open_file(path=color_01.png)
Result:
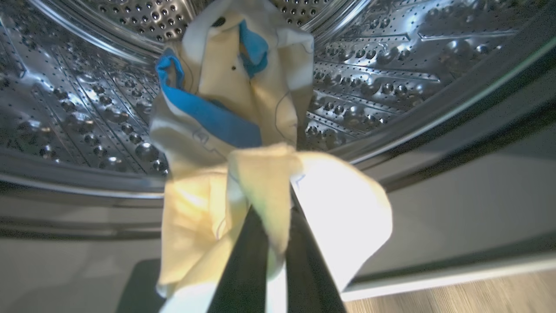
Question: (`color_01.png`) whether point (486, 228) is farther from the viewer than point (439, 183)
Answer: nope

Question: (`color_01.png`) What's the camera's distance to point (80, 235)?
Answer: 0.131 m

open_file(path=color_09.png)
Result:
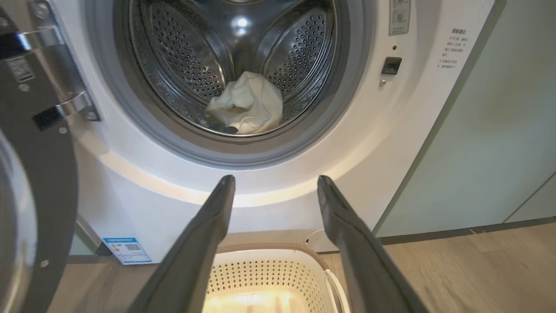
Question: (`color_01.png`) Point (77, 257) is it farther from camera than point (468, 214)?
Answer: yep

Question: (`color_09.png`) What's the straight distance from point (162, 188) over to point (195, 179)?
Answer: 0.056 m

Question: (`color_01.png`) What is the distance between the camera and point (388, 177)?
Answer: 0.132 m

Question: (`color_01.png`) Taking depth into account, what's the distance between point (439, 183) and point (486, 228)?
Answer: 0.028 m

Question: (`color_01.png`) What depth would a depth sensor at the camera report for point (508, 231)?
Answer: 0.084 m

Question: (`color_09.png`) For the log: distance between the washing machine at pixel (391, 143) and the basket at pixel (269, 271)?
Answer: 0.360 m

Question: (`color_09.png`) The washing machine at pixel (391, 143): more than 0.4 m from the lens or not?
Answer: nope

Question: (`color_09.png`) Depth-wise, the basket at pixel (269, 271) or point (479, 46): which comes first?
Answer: point (479, 46)

